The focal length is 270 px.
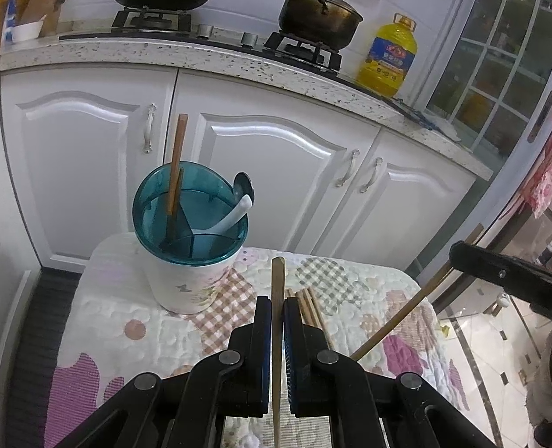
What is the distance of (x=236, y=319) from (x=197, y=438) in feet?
0.95

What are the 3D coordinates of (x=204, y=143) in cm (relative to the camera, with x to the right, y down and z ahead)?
(-14.7, -16.8, 52.9)

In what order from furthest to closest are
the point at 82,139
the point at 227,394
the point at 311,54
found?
1. the point at 311,54
2. the point at 82,139
3. the point at 227,394

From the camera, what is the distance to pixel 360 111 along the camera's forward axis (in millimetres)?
500

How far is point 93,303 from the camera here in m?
0.27

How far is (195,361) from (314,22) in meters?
0.77

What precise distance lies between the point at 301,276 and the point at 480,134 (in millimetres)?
877

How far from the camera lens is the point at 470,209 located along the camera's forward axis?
2.470 ft

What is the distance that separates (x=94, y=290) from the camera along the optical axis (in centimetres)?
28.1

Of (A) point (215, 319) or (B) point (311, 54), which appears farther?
(B) point (311, 54)

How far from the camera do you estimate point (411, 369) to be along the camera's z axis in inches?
13.08

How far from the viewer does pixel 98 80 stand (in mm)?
381

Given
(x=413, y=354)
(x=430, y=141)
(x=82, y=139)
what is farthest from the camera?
(x=430, y=141)

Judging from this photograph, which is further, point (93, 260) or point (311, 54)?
point (311, 54)

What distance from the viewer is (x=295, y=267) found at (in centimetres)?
42.5

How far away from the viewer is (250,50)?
470 millimetres

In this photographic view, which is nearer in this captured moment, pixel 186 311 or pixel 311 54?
pixel 186 311

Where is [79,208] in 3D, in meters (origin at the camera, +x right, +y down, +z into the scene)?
(-0.510, -0.049, 0.566)

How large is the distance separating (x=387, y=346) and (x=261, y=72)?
1.641 feet

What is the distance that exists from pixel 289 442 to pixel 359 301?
0.25 m

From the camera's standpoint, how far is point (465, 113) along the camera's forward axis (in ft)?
2.63

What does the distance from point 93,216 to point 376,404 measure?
0.74 meters

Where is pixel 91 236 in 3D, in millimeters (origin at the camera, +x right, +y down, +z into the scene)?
(-520, 28, 636)
